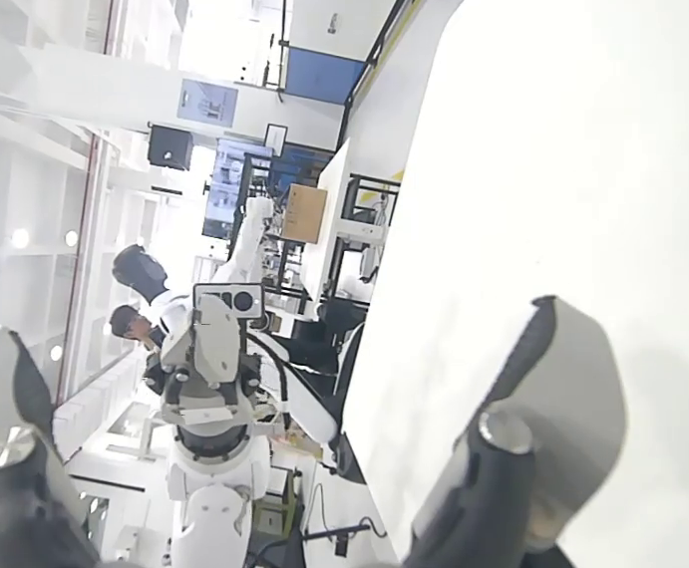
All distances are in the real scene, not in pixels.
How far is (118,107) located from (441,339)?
4178 millimetres

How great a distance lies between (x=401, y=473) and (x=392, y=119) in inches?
139.30

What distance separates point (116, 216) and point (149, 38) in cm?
210.3

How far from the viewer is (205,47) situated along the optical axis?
5.34 metres

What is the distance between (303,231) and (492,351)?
1.63 meters

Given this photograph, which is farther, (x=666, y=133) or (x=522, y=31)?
(x=522, y=31)

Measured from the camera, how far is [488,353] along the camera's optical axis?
1.152 ft

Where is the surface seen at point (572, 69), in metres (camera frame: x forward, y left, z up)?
(0.331, -0.142, 0.138)

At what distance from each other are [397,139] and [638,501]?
3398 mm

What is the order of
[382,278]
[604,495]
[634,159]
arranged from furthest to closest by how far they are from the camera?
[382,278] > [634,159] > [604,495]

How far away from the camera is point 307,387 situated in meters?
2.12

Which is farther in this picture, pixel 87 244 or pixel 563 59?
pixel 87 244

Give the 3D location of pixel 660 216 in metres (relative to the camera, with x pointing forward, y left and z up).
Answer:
(0.235, -0.139, 0.029)

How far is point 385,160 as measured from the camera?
12.101ft

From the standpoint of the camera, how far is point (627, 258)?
0.25m

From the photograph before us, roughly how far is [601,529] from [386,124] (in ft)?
12.68

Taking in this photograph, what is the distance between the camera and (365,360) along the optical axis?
26.34 inches

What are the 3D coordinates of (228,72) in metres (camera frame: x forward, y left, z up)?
(5.458, 1.433, 2.592)

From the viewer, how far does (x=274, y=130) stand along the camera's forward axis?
4.77 m

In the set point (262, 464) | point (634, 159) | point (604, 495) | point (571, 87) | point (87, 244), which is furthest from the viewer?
point (87, 244)

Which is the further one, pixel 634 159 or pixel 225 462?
pixel 225 462

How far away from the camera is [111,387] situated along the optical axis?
5205 mm

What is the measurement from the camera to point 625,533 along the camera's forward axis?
209 mm
